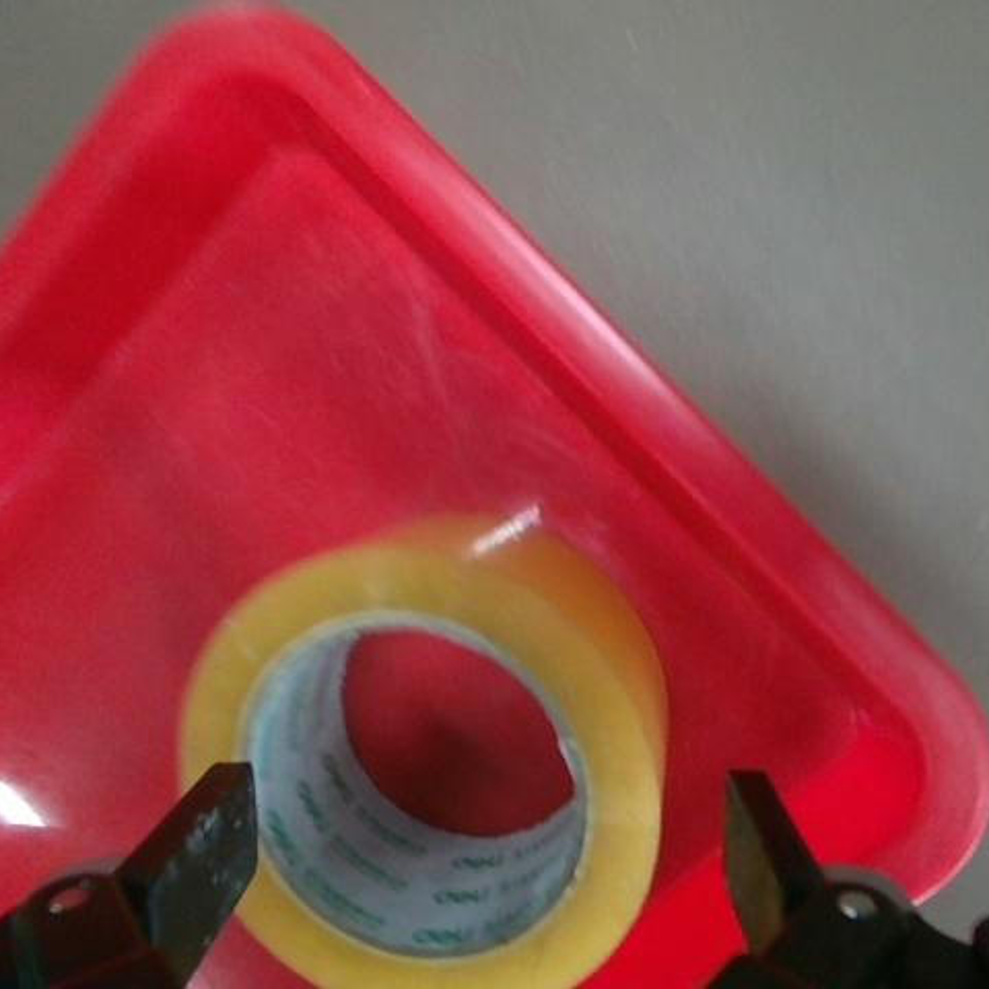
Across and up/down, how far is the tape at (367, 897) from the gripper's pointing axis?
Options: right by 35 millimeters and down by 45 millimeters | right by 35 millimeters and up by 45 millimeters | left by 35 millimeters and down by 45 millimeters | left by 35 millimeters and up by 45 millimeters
left by 35 millimeters and down by 45 millimeters
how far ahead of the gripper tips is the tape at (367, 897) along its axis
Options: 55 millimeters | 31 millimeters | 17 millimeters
31 millimeters
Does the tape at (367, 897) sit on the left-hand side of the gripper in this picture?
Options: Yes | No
Yes
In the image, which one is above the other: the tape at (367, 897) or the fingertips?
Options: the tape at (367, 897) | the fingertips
the fingertips
